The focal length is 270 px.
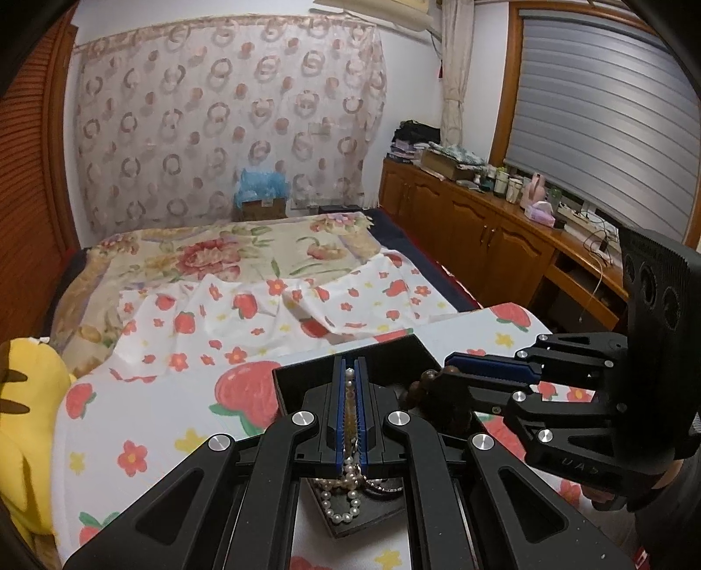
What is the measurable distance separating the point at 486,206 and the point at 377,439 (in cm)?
152.2

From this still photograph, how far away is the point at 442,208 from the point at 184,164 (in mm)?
1748

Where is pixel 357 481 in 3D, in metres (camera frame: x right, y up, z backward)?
(0.005, -0.137, -0.168)

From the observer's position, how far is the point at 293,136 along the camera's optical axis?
5.383ft

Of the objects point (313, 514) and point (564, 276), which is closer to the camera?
point (313, 514)

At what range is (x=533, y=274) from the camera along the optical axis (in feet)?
3.588

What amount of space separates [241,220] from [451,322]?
1.745 m

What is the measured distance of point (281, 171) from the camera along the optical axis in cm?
176.1

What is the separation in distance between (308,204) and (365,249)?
108.6 cm

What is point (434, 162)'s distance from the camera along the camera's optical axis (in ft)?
5.114

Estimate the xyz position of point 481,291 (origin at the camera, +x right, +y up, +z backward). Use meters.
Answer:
(0.764, 0.038, -1.438)

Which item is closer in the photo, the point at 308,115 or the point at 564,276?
the point at 564,276

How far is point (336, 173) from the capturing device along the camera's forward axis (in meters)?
1.895

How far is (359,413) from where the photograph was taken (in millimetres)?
85

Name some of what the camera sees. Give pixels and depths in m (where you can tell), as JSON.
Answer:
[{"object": "brown beads", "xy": [427, 379], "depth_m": 0.146}, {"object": "white pearl necklace", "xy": [346, 496]}, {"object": "yellow plush toy", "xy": [26, 395]}, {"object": "strawberry-print cloth", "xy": [145, 439], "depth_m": 0.163}, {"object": "floral blanket", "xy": [228, 254], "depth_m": 0.948}, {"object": "black open box", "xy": [307, 377], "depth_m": 0.203}]

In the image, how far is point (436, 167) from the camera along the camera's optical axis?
1.570 metres

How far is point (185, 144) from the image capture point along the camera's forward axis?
52.02 inches
